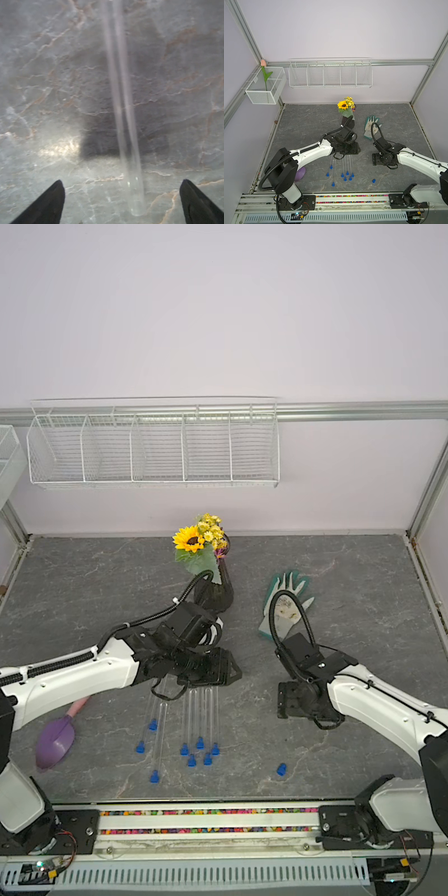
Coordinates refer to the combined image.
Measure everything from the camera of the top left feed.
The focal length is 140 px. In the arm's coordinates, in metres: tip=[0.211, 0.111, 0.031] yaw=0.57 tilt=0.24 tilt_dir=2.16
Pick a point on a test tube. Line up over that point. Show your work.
Test tube: at (120, 98)
Going straight down, the gripper lands at: (122, 168)
Offset right in the image ~ -0.002 m
Offset up in the image ~ 0.057 m
Image right, in the arm's axes = (cos(yaw), sin(yaw)) = (cos(0.57), sin(0.57)) = (0.842, 0.540)
Image up, in the arm's axes = (-sin(yaw), cos(yaw)) = (-0.540, 0.842)
Move = offset right * image right + offset up * image up = -0.002 * (0.842, 0.540) + 0.057 * (-0.540, 0.842) = (-0.032, 0.047) m
Target = tip + move = (0.211, 0.111) + (-0.032, 0.047) = (0.179, 0.158) m
Length of the move = sqrt((-0.032)**2 + 0.047**2) = 0.057 m
Already lined up (within 0.02 m)? 0.057 >= 0.02, so no
